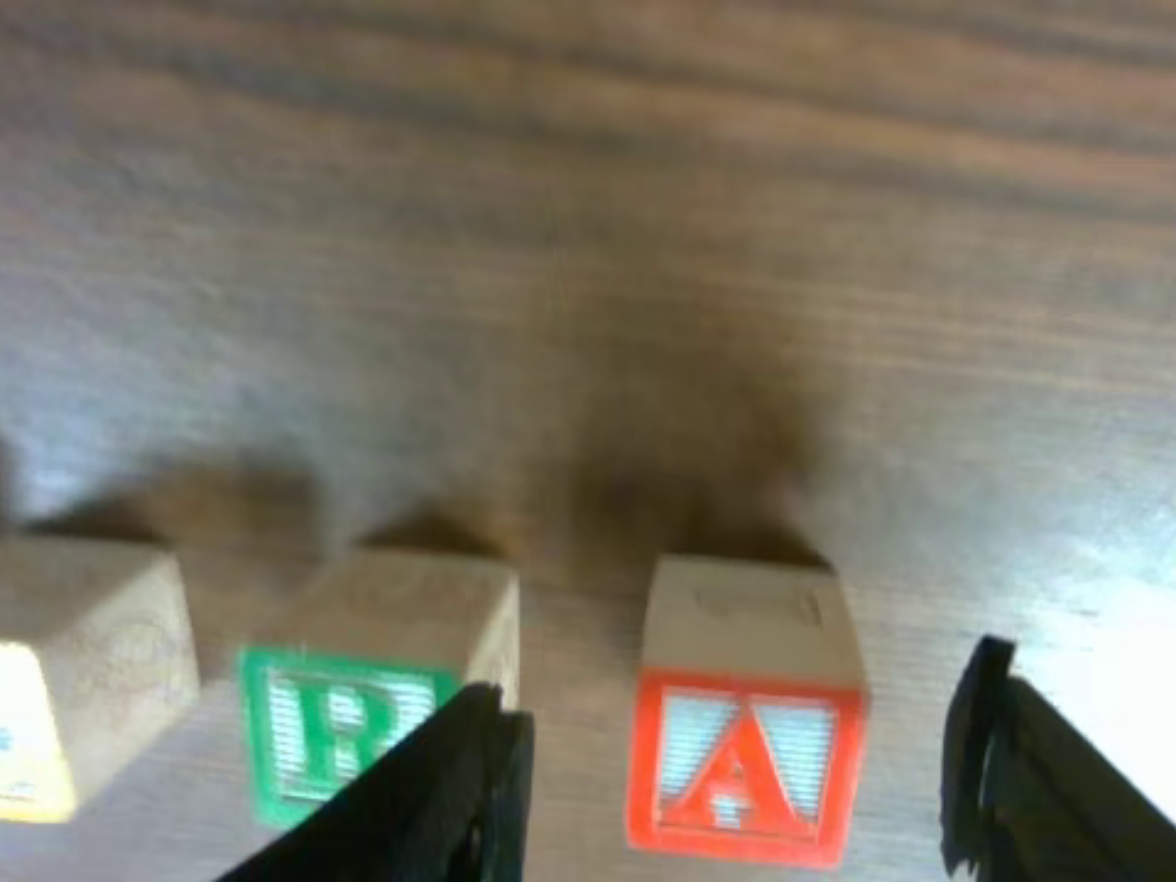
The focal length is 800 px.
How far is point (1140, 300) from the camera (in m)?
0.12
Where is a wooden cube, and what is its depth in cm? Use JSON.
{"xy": [55, 640], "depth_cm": 11.1}
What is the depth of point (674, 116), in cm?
10.9
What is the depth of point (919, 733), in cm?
14.0
